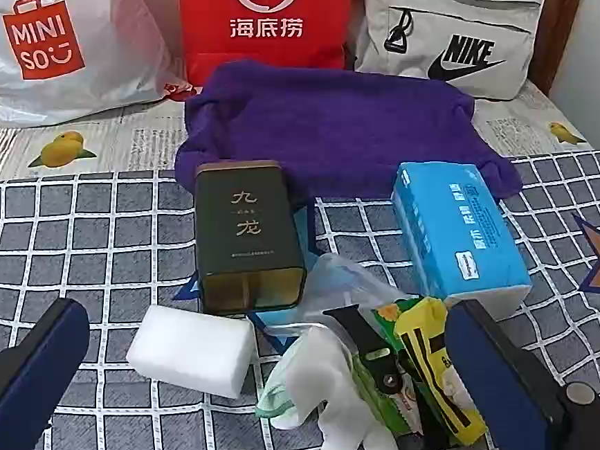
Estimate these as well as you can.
Scanning the image like a line of Arabic text, which would you come to first, the white glove or the blue tissue pack?
Options: the blue tissue pack | the white glove
the blue tissue pack
Which direction, as seen by the camera, would carry the white sponge block at pixel (192, 349) away from the white glove rather than toward it: right or left?
Options: right | left
left
If a text caption were centered exactly between the white sponge block at pixel (192, 349) and the blue tissue pack, on which side of the caption would the white sponge block at pixel (192, 349) be: left or right?
Options: left | right
left
If the grey Nike bag at pixel (448, 40) were slid sideways to the nearer side edge of the photo, which edge would it reach, left or right?
Options: right | left
right
